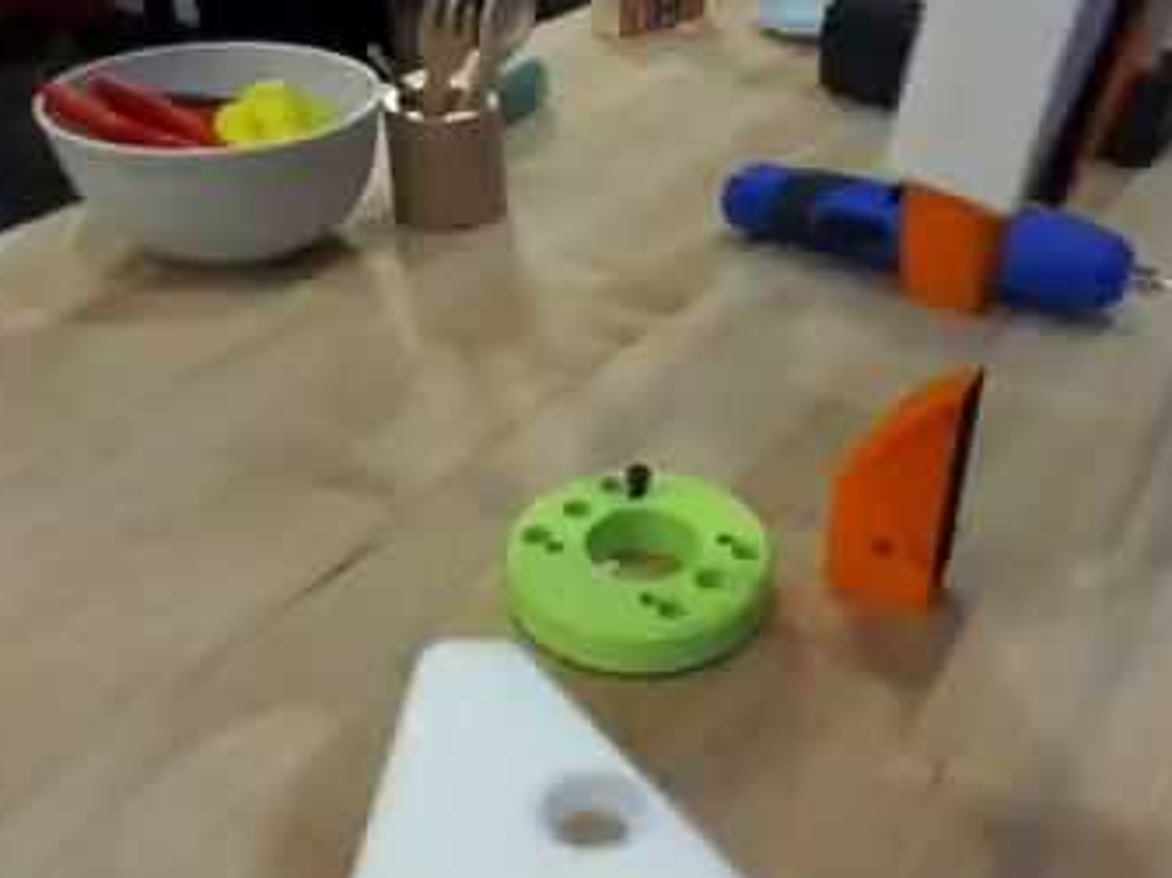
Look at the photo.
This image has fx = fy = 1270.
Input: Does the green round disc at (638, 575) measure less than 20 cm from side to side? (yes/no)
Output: yes
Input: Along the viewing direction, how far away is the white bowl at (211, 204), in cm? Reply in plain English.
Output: Along the camera's viewing axis, the white bowl at (211, 204) is 56 cm out.
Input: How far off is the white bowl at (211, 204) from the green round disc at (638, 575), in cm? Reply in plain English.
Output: The segment joining the green round disc at (638, 575) and the white bowl at (211, 204) has a length of 28 cm.
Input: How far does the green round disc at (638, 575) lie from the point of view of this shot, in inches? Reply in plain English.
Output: The camera sees the green round disc at (638, 575) at a depth of 17 in.
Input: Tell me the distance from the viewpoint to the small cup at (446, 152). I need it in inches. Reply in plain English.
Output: The distance between the lens and the small cup at (446, 152) is 25 in.
